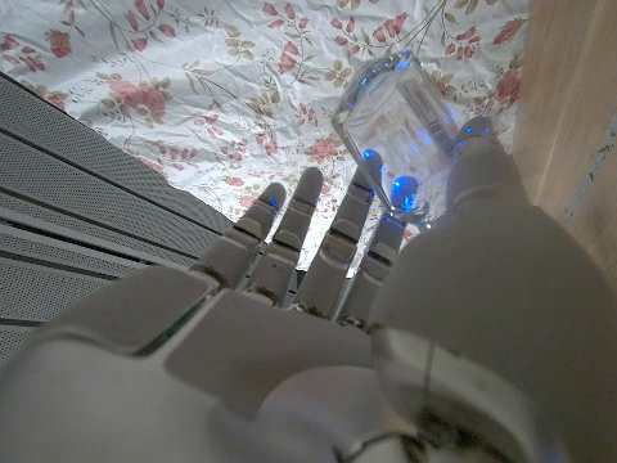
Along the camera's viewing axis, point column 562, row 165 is 43.2 centimeters out.
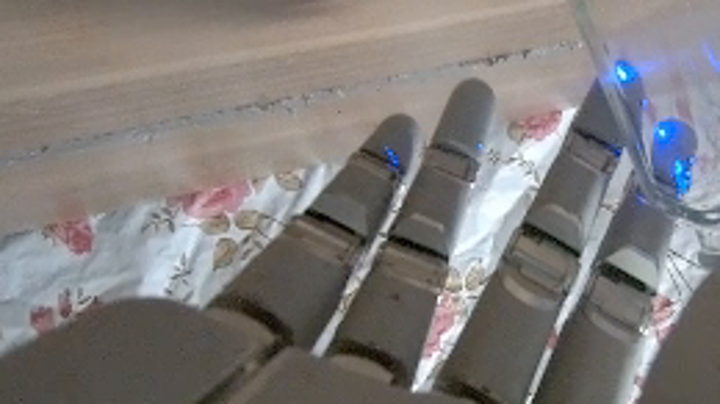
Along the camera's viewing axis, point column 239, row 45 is 22.0 centimeters out.
